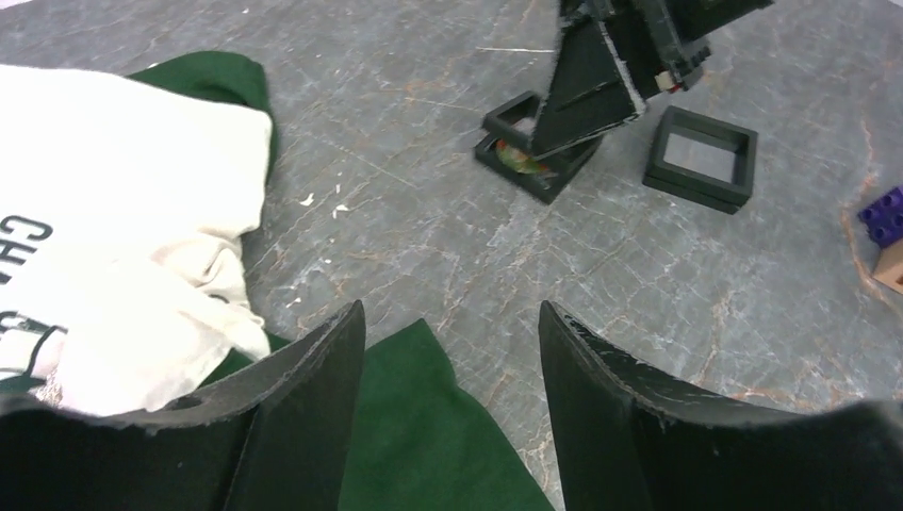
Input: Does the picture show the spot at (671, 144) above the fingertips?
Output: yes
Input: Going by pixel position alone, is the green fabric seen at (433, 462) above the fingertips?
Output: no
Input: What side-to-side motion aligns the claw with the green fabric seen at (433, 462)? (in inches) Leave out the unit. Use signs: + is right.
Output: -0.4
